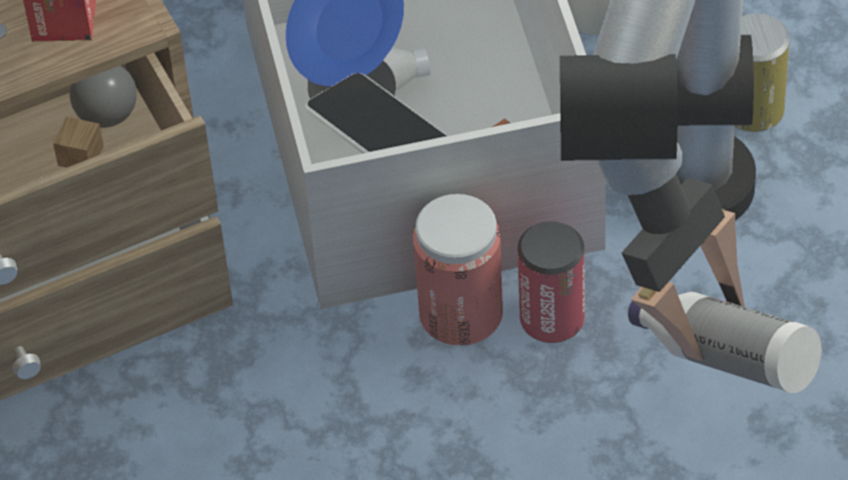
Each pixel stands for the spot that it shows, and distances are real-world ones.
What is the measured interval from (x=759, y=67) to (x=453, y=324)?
0.42 m

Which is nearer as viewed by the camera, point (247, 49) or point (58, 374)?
point (58, 374)

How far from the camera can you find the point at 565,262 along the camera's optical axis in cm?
305.9

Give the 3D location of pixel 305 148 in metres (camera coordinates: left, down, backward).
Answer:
(0.115, -0.089, -3.036)

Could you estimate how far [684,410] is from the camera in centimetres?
309.3

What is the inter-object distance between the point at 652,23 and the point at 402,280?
2.003 feet

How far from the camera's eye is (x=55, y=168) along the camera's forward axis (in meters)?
3.10

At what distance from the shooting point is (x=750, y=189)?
10.569 ft

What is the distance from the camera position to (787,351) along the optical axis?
2.76 meters

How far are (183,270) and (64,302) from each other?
0.13 metres

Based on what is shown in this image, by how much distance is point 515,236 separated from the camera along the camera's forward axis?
317.0cm

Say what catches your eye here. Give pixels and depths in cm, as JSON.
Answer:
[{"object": "ball", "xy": [104, 97], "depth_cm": 308.2}, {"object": "phone", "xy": [369, 116], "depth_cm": 320.4}]

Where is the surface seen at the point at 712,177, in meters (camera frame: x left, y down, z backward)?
(-0.295, -0.064, -3.199)

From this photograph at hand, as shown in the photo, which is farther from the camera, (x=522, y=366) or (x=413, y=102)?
(x=413, y=102)

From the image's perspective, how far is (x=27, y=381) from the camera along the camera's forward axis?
3115 mm

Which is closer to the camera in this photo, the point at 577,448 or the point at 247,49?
the point at 577,448

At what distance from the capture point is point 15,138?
10.262 feet

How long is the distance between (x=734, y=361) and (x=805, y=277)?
1.356 feet
